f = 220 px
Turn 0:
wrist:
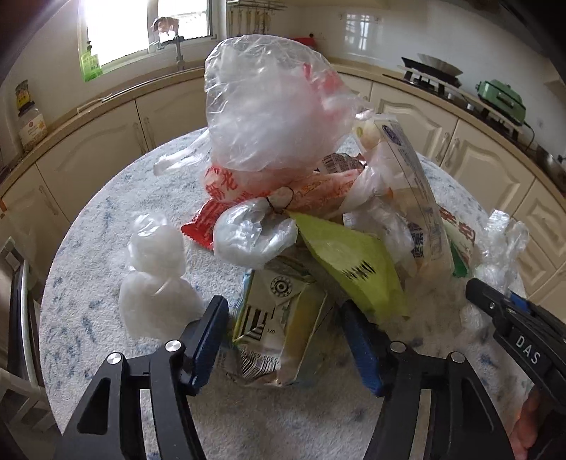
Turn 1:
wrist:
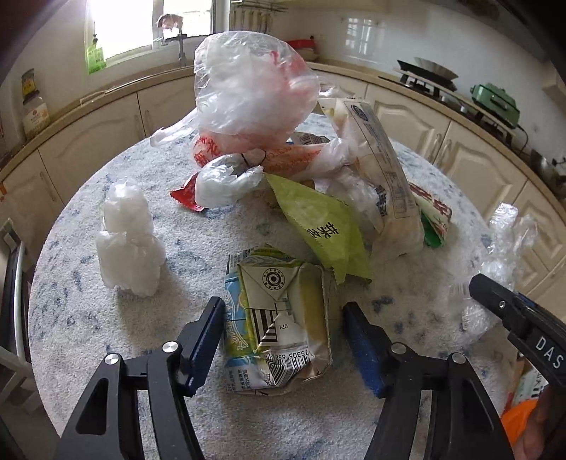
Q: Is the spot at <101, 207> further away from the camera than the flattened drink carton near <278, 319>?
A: yes
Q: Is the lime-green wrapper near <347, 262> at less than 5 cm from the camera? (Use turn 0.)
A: no
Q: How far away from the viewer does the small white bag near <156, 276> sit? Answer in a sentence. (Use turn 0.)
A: From the lens, the small white bag near <156, 276> is about 9.4 cm away.
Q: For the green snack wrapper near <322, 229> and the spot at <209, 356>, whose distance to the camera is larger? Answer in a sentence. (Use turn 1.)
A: Depth comparison of the green snack wrapper near <322, 229> and the spot at <209, 356>: the farther is the green snack wrapper near <322, 229>.
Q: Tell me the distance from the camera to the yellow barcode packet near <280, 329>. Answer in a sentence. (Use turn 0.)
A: The yellow barcode packet near <280, 329> lies at roughly 9.9 cm from the camera.
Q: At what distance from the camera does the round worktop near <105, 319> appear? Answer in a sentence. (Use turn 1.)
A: The camera is separated from the round worktop near <105, 319> by 10.3 cm.
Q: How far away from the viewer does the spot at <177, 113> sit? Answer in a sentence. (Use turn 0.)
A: The picture puts the spot at <177, 113> at a depth of 62.1 cm.
